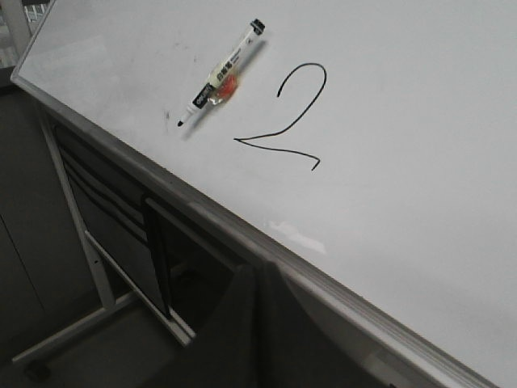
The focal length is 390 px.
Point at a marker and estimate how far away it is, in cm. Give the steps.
Position in the image: (220, 73)
Opposite edges: (178, 125), (260, 23)
Size in pixels = √((260 − 178)² + (125 − 23)²) = 131 px
Physical size ≈ 13.9 cm
Depth = focal length × physical size ÷ size in pixels = 390 × 13.9 ÷ 131 = 41.4 cm
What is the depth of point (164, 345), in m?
1.25
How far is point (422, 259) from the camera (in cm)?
26.6
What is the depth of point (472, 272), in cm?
24.8
